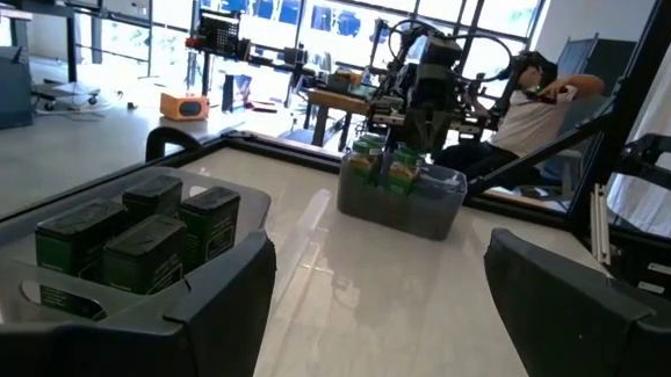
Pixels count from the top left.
is the spot at (630,24) more distant from the lens than the spot at (367,341)
Answer: Yes.
Give the depth of the spot at (63,7) relative to the camera.
Answer: ~3.1 m.
What is the true 3D distance from the spot at (604,365) to the spot at (630,24)?
Answer: ~3.8 m.
How much distance separates the camera from the spot at (204,156)?
Answer: ~0.7 m.
